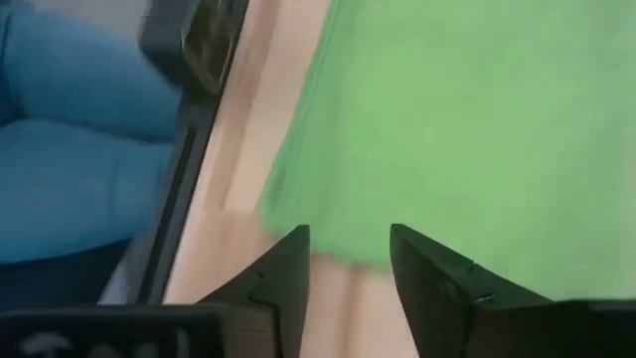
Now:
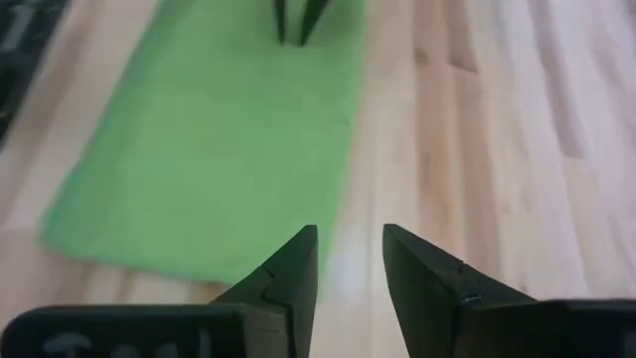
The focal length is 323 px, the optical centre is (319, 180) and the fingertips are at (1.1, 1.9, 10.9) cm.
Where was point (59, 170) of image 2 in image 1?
[269, 145]
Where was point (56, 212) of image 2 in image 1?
[274, 193]
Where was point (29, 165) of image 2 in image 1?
[241, 141]
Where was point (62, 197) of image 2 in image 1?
[276, 176]
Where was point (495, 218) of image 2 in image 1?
out of view
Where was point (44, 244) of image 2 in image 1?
[265, 227]
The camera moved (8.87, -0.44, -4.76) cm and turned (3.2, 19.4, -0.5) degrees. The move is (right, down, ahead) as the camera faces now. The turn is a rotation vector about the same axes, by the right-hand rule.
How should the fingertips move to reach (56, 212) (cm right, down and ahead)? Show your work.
Same point in image 1: (274, 193)
Lens distortion: small
Without the rotation = (274, 193) rotated by (-3.2, -19.4, 0.5) degrees = (151, 213)
Shift in x = 151 - 56 = 95 px
Pixels from centre = 151 - 319 = -168 px
Depth = (focal length * move right - pixels from centre * move ahead) / shift = (323 * 8.87 - (-168) * (-4.76)) / 95 = (2865.01 - 799.68) / 95 = 2065.33 / 95 = 21.7 cm
Right of the camera ≈ -17.9 cm
Down from the camera ≈ 2.2 cm
From the fingertips = (right, down, depth) - fingertips = (-17.9, 2.2, 21.7) - (1.1, 1.9, 10.9) = (-19.0, 0.3, 10.8) cm
Between the fingers? no
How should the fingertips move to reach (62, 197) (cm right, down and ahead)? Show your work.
Same point in image 1: (276, 176)
Lens distortion: small
Without the rotation = (276, 176) rotated by (-3.2, -19.4, 0.5) degrees = (154, 194)
Shift in x = 154 - 62 = 92 px
Pixels from centre = 154 - 319 = -165 px
Depth = (focal length * move right - pixels from centre * move ahead) / shift = (323 * 8.87 - (-165) * (-4.76)) / 92 = (2865.01 - 785.4) / 92 = 2079.61 / 92 = 22.6 cm
Right of the camera ≈ -18.3 cm
Down from the camera ≈ 1.2 cm
From the fingertips = (right, down, depth) - fingertips = (-18.3, 1.2, 22.6) - (1.1, 1.9, 10.9) = (-19.4, -0.7, 11.7) cm
Between the fingers? no
